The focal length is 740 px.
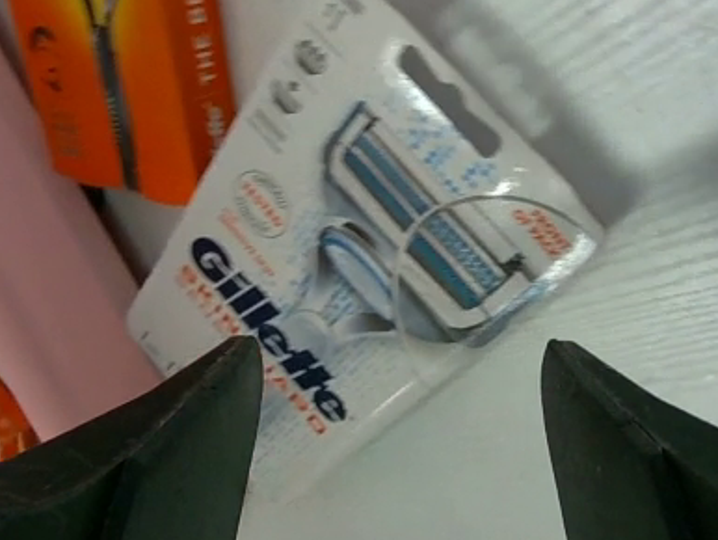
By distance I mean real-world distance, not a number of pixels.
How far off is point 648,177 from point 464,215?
0.158 ft

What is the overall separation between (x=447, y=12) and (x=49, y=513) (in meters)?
0.165

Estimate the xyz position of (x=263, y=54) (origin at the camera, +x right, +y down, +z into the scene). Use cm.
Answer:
(-3.2, -7.2, 24.6)

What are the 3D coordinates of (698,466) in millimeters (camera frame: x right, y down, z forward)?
(37, 21, 78)

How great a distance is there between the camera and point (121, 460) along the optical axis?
0.282ft

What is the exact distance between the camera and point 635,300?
7.63 inches

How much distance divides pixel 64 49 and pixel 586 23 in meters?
0.199

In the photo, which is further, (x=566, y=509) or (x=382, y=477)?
(x=382, y=477)

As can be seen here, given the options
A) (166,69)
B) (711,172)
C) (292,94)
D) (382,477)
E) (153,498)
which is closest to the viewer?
(153,498)

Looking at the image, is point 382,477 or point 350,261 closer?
point 350,261

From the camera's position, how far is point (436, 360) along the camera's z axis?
0.224 metres

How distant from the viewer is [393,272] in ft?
0.721

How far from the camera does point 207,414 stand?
0.378 feet

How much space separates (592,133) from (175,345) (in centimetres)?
19.5

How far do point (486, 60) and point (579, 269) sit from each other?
0.063 meters

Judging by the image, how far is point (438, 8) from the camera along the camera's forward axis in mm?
196

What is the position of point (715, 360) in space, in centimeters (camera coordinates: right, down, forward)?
(9.3, 2.3, 18.5)

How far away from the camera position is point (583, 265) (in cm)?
18.4

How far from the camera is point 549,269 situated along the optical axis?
18.8 cm

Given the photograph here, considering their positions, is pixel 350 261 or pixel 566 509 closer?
pixel 566 509

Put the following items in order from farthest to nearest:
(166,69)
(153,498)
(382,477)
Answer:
(382,477) → (166,69) → (153,498)

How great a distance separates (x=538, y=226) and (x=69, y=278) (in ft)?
0.795

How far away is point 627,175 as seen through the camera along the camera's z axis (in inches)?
7.11
